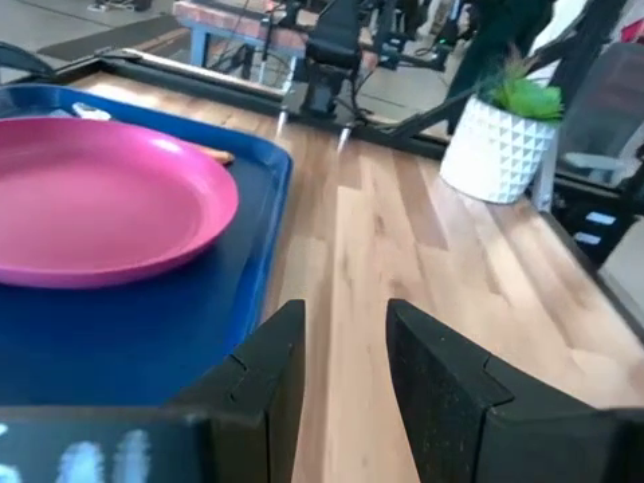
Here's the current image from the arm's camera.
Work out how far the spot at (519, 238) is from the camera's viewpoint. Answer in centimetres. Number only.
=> 58.0
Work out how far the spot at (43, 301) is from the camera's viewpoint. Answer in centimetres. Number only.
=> 28.7
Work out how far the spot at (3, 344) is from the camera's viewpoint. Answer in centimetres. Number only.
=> 25.4
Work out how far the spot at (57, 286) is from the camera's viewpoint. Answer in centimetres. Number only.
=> 26.5
